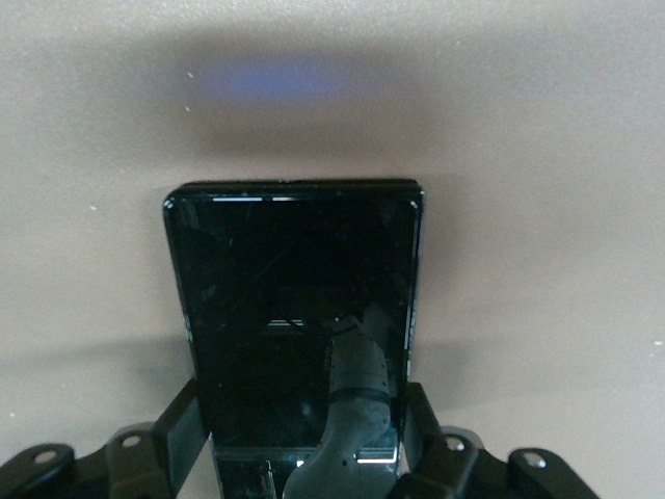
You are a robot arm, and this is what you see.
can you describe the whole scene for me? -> a black gripper reaches in from the bottom of the view, with a finger on each side of a glossy black device that looks like a phone. its dark face reflects what looks like part of a robot arm. behind it is a plain greyish-beige surface with soft shadows, a few tiny specks and a faint blue glow near the top.
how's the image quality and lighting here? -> it's a bit soft and grainy, with dim, uneven light and reflections on the glossy black surface.
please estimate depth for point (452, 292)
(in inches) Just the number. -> 5.3
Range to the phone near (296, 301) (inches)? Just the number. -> 4.8
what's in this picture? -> a shiny black rectangular device that looks like a phone, sitting between two black gripper fingers over a pale surface.
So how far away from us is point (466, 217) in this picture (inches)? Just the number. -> 4.9
